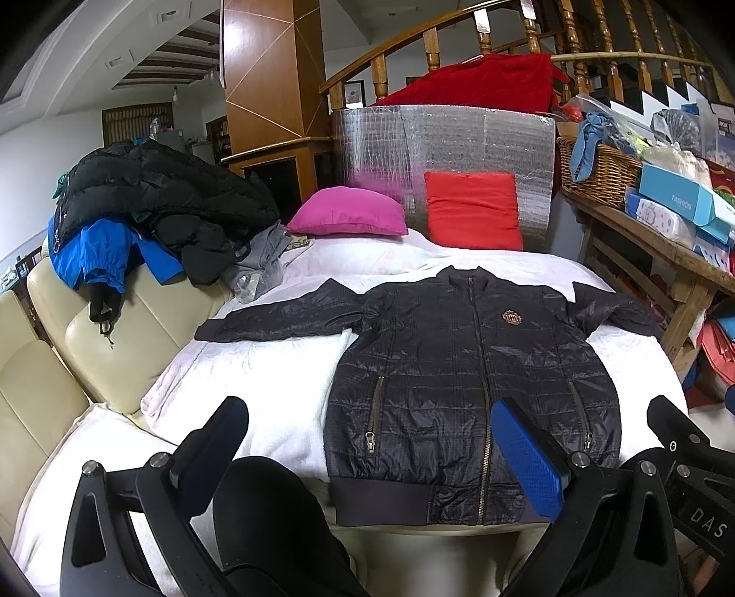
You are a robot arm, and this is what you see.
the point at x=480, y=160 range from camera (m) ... 1.057
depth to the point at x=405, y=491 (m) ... 0.308
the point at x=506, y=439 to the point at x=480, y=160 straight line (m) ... 1.241
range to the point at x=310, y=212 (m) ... 0.888
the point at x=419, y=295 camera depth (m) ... 0.663
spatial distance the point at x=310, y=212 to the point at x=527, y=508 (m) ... 0.934
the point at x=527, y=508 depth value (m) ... 0.264
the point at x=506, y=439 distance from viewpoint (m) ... 0.093
